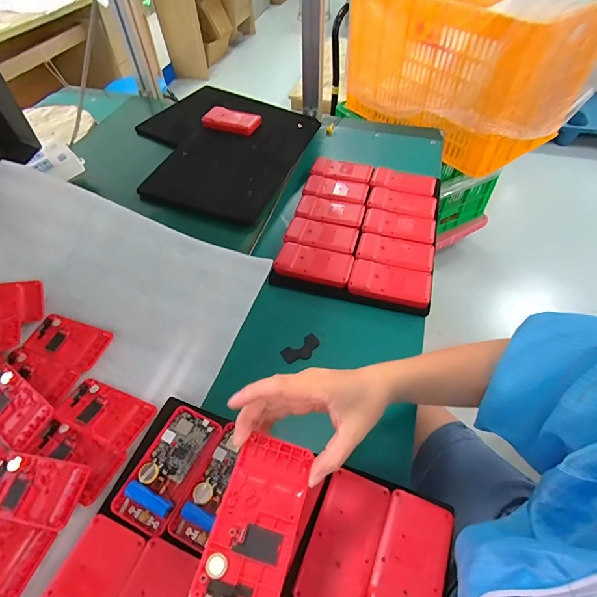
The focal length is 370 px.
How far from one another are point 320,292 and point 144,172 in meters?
0.48

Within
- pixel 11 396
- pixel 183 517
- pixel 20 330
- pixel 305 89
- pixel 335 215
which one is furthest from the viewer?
pixel 305 89

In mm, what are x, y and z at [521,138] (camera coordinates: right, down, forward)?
(652, -467, 1069)

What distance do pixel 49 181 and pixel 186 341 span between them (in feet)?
0.96

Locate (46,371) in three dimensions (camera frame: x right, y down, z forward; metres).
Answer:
(-0.333, 0.097, 0.482)

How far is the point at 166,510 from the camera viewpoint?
0.37 m

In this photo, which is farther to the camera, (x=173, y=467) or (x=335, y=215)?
(x=335, y=215)

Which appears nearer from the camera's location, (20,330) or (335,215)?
(20,330)

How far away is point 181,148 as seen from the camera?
2.494ft

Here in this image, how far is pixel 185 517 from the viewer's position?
0.37 m

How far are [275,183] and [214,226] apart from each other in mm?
141

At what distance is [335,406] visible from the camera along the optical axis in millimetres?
316

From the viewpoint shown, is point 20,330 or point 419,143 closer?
point 20,330

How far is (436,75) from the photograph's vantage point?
1066 mm

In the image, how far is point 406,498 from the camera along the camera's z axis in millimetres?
374

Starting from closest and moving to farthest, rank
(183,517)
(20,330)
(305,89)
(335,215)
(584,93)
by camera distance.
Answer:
(183,517)
(20,330)
(335,215)
(305,89)
(584,93)

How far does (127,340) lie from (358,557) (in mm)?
387

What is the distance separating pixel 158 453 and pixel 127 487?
0.04m

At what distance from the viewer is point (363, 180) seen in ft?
2.35

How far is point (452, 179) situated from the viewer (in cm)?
134.9

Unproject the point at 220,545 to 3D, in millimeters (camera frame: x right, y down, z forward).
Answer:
(-58, 183, 271)

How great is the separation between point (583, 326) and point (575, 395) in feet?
0.35

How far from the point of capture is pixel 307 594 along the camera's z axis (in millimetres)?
326
